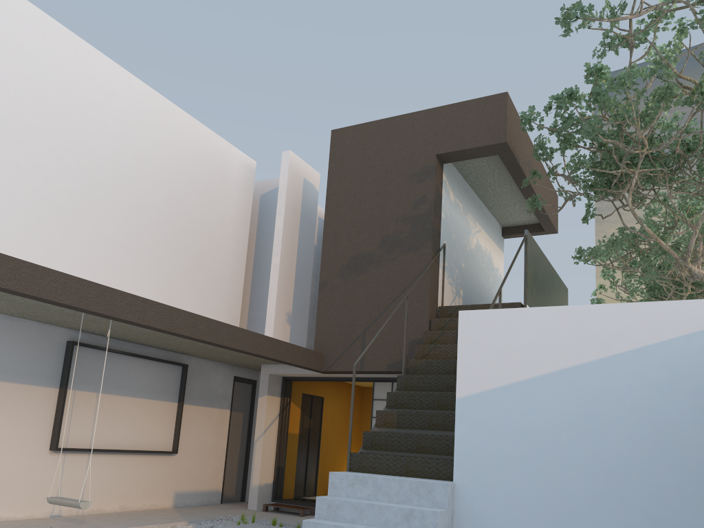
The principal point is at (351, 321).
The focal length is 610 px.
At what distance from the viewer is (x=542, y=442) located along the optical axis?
16.2ft

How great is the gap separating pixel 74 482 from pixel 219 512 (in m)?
2.03

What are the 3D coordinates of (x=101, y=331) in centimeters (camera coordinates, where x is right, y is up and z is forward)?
(-303, -13, 734)

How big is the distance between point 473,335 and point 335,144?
198 inches

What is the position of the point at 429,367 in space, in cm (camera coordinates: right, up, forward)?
(90, -54, 706)

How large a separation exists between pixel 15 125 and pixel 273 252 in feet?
13.5

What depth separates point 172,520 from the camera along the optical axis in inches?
290

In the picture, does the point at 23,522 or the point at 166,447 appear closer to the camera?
the point at 23,522

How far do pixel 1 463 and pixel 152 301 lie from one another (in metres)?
2.58

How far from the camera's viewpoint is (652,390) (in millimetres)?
4629

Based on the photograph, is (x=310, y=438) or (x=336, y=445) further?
(x=336, y=445)

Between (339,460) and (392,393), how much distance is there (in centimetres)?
492

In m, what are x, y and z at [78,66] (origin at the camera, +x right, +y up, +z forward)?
(-3.40, 3.17, 7.55)

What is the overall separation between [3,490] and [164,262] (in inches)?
142

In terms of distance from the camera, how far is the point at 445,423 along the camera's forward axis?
6067 mm

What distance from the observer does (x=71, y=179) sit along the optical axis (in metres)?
7.40

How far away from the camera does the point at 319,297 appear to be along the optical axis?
29.1 ft

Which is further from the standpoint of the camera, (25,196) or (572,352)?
(25,196)

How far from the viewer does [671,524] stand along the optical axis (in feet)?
14.4

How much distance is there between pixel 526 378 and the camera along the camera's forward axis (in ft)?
16.7

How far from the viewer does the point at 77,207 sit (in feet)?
24.5

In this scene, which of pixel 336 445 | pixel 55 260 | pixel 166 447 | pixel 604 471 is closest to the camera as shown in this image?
pixel 604 471

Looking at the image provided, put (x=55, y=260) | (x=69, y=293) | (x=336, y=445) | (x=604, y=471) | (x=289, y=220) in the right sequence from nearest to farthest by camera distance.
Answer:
(x=604, y=471)
(x=69, y=293)
(x=55, y=260)
(x=289, y=220)
(x=336, y=445)
